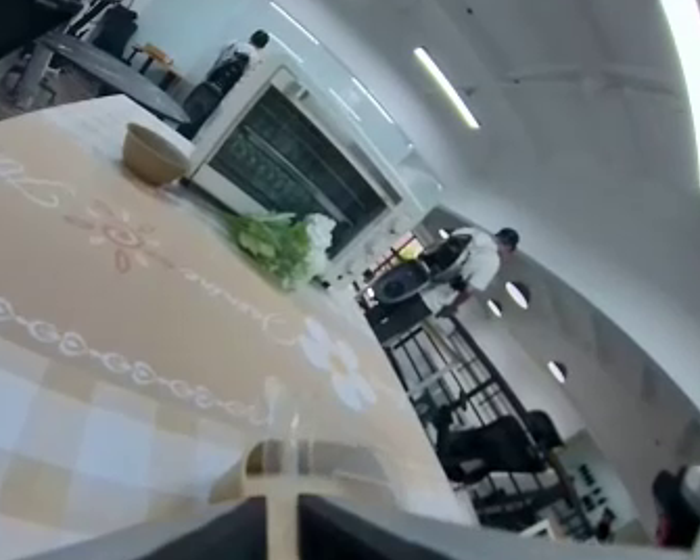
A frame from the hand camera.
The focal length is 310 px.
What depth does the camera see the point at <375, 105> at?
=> Roughly 4881 millimeters.
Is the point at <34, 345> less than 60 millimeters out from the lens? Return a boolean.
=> False
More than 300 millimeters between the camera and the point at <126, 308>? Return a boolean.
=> False
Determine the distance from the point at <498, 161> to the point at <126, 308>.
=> Roughly 6474 millimeters.
